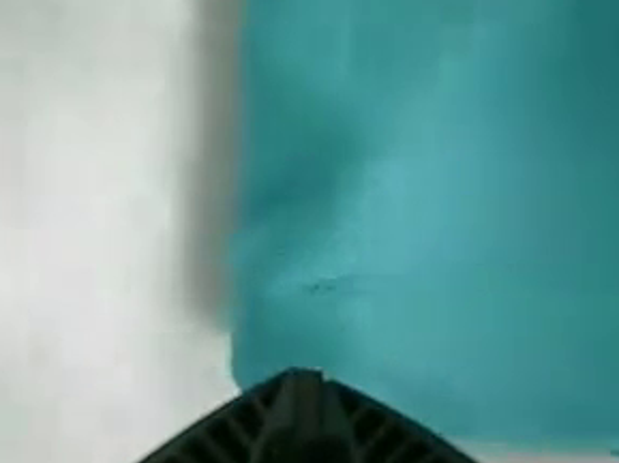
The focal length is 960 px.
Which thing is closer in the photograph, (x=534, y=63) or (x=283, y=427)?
(x=283, y=427)

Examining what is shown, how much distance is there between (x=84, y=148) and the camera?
0.187 m

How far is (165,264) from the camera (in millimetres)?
192

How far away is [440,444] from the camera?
4.38 inches

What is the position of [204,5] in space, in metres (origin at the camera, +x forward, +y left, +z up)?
(0.183, 0.019, 0.042)

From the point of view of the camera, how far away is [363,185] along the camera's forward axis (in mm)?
188

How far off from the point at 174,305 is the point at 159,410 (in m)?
0.022

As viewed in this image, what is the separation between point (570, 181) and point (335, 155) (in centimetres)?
4.7

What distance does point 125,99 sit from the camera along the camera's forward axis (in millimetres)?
186

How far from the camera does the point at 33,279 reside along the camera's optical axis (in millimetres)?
192

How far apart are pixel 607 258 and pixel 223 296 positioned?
0.078 m

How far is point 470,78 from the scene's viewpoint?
0.186m

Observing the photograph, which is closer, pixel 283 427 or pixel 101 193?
pixel 283 427

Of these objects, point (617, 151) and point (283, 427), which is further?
point (617, 151)

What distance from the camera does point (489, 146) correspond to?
7.44 inches

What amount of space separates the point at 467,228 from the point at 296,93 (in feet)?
0.141

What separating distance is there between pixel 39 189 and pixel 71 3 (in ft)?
0.116

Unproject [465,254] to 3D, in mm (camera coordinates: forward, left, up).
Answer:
(192, -31, -4)

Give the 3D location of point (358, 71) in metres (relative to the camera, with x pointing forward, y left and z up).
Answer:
(0.184, -0.009, 0.030)

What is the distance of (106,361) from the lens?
195 mm

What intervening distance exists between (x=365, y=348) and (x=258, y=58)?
60 millimetres
